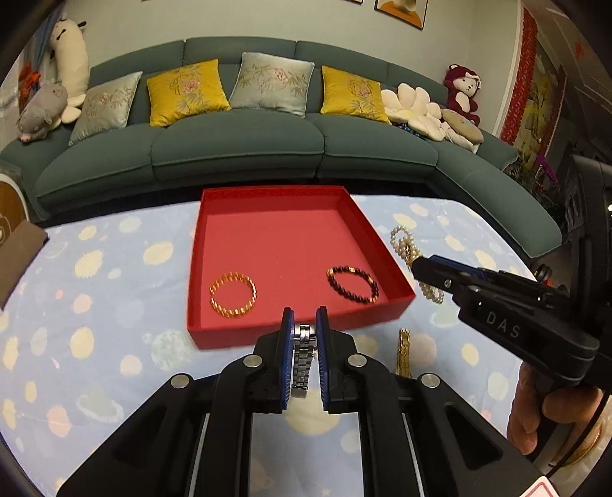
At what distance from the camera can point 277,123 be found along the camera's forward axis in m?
0.889

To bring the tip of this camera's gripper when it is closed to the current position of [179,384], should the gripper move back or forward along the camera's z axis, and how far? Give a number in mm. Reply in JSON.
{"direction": "back", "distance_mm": 69}

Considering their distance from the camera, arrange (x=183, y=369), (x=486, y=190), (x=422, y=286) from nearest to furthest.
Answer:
1. (x=422, y=286)
2. (x=183, y=369)
3. (x=486, y=190)

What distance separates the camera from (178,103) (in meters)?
0.839

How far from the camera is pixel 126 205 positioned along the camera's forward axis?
2.833 feet

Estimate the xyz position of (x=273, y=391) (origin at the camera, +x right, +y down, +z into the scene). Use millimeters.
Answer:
(-11, 43, 66)

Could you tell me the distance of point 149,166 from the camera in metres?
0.709

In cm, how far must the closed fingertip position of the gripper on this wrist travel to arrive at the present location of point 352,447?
15.0

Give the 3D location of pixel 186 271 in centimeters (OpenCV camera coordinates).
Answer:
(-16.0, 1.9, 28.4)

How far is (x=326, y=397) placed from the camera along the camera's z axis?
0.067 metres

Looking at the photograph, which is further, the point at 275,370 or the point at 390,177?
the point at 390,177

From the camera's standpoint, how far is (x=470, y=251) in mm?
413

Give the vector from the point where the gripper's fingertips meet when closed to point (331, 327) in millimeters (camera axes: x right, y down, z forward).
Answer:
(25, 38, 109)

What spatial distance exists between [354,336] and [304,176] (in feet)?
2.924

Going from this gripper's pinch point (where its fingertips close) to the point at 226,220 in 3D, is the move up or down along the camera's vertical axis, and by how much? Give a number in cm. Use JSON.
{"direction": "up", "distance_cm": 9.5}

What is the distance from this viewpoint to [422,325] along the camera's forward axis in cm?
27.4

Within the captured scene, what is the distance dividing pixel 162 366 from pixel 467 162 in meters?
1.438

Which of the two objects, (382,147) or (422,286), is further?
(382,147)

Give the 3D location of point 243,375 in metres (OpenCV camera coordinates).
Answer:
(-0.021, 0.038, 0.068)

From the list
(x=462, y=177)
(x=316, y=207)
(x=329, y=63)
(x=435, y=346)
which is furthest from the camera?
(x=329, y=63)

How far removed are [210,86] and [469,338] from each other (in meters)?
1.388

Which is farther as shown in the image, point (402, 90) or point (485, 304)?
point (402, 90)

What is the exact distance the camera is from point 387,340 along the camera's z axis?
25.4cm

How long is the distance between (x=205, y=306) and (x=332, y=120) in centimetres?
108.0

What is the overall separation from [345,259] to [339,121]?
0.940m

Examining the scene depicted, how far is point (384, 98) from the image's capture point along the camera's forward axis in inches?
48.00

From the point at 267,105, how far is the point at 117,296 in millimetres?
1159
